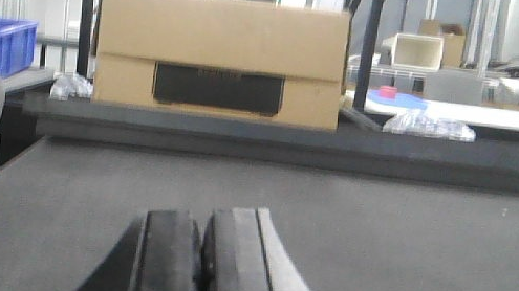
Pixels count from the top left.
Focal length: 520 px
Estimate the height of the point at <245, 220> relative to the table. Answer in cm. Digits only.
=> 21
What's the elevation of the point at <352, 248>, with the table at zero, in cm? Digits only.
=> 0
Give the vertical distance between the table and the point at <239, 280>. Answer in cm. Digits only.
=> 21
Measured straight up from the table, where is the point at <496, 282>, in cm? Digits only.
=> 0
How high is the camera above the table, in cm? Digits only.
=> 25
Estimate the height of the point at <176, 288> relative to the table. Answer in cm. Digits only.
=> 20
